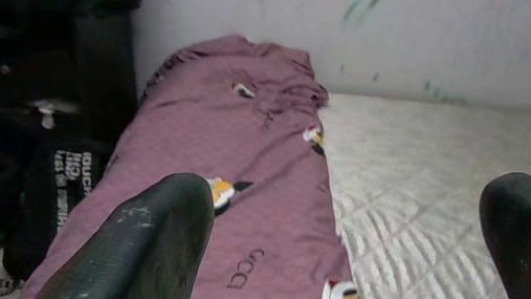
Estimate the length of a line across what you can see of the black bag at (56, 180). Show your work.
Real size ≈ 35.0 cm
Opposite edges: (3, 257), (86, 139)
Size in the image = √((86 − 3)² + (257 − 139)²) = 144 px
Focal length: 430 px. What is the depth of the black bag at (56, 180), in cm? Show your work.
Distance from the camera = focal length × real size / size in the image = 430 × 35.0 / 144 = 104.5 cm
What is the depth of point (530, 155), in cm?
115.2
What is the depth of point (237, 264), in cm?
61.7
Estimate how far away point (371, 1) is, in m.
1.30
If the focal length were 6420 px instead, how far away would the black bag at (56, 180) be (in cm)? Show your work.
Distance from the camera = focal length × real size / size in the image = 6420 × 35.0 / 144 = 1560.4 cm
